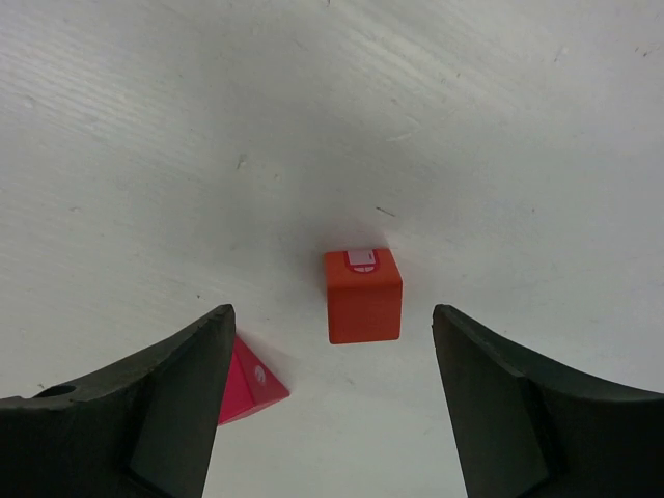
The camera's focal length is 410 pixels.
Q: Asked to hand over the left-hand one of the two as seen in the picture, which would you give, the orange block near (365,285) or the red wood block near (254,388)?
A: the red wood block
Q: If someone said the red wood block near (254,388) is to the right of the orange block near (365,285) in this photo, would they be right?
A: no
